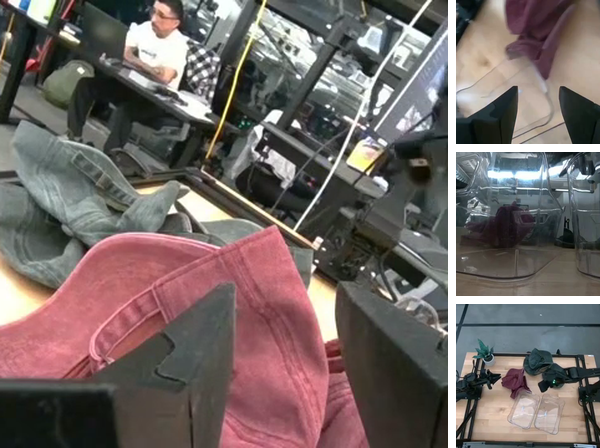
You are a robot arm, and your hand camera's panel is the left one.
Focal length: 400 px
**Forward gap along the gripper's axis between gripper tips and the maroon hat at (266, 305) (mm)?**
126 millimetres

**Relative to the claw's center line in the wrist camera, how far up or down is the maroon hat at (266, 305) (mm)?**
down: 78 millimetres

